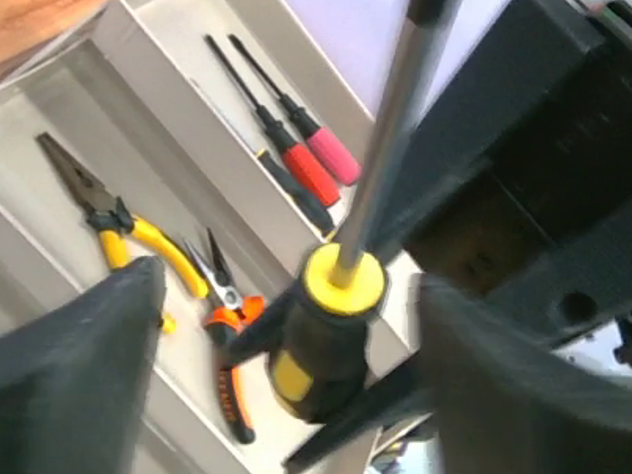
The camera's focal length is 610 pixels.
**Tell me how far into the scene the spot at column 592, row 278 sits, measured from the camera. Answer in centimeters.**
Approximately 13.8 centimeters.

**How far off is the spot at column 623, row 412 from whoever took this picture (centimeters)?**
Roughly 7.0 centimeters from the viewpoint.

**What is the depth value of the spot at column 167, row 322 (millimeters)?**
That's 423 millimeters.

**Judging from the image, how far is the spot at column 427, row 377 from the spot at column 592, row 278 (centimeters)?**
About 4.3 centimeters apart.

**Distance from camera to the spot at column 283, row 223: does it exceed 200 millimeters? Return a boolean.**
true

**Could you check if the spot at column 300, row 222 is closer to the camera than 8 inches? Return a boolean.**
false

